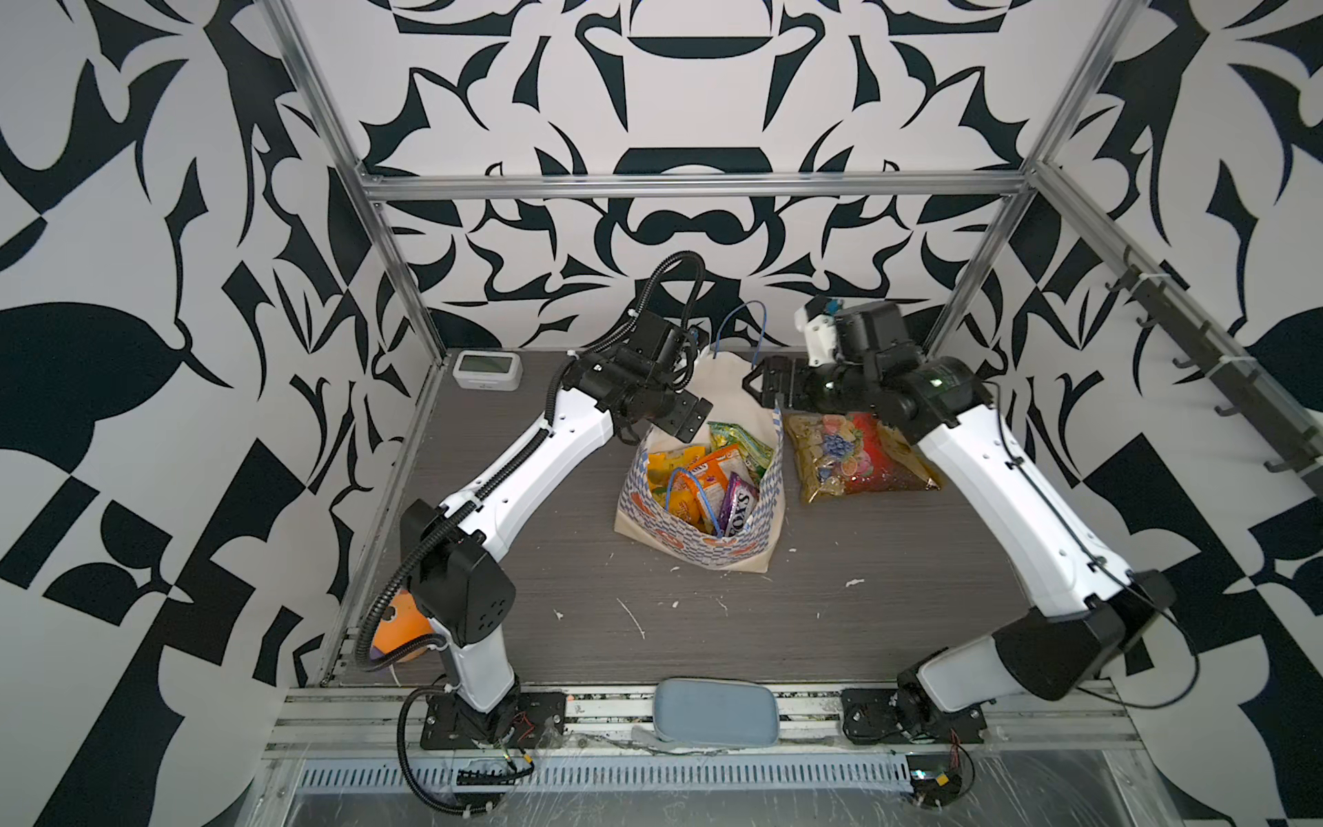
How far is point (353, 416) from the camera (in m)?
0.960
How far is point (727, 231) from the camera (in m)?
1.050
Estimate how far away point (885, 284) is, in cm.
114.7
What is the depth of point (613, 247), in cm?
107.6
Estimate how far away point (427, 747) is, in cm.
72.9
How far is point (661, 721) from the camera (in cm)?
72.5
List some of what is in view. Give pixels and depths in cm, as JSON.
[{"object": "grey-blue pouch", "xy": [689, 712], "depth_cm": 73.3}]
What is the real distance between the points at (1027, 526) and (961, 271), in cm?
84.8
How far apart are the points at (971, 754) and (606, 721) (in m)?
0.505
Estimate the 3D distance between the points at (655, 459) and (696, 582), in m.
0.236
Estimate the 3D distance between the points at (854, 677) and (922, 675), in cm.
17.0
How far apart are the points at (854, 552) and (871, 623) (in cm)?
12.8
